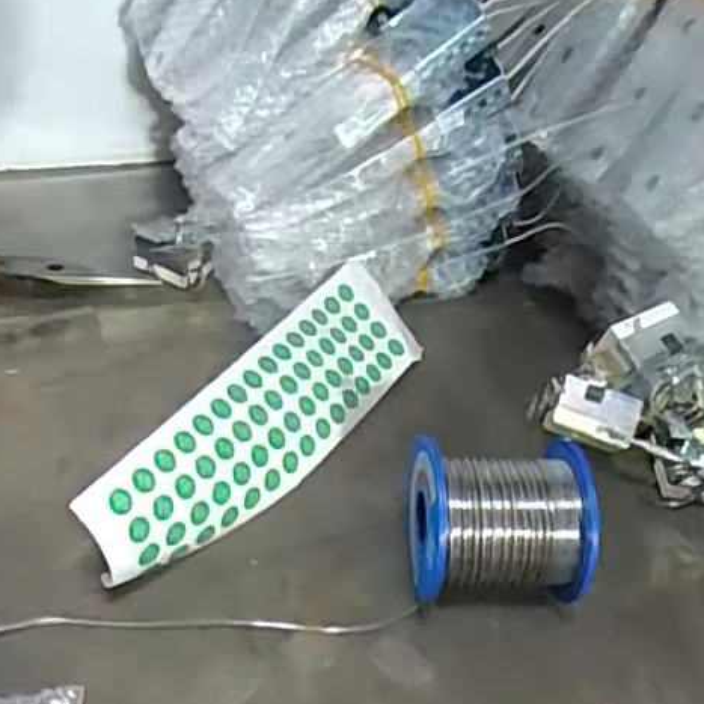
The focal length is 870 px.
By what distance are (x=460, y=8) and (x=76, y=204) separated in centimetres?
28.0

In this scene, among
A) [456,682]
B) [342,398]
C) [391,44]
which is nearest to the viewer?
[456,682]

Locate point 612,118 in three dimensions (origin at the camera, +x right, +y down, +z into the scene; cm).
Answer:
(13.2, -11.8, 44.0)

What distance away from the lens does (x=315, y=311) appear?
0.436 m

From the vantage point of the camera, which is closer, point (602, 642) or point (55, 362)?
point (602, 642)

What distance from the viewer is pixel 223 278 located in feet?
1.647

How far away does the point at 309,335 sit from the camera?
0.423 metres

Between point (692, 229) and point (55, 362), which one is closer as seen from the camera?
point (692, 229)

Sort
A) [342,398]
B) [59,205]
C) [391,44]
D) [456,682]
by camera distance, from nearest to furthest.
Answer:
[456,682]
[342,398]
[391,44]
[59,205]

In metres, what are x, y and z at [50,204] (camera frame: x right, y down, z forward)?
(-0.197, -0.096, 0.570)

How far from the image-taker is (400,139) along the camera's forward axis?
456mm

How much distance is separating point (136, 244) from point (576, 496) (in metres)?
0.303

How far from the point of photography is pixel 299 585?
0.351m

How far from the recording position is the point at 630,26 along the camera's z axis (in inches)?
17.75

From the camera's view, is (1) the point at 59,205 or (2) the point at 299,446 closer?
(2) the point at 299,446

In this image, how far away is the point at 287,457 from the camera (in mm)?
381

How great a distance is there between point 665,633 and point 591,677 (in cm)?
4.4

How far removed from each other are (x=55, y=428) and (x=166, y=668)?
14.1cm

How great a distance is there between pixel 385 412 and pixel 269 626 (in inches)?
5.30

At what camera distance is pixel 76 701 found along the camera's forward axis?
0.294 m

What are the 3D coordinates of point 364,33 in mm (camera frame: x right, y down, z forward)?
(7, -175, 480)

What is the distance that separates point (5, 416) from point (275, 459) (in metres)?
0.136

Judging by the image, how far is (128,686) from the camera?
30.7 cm
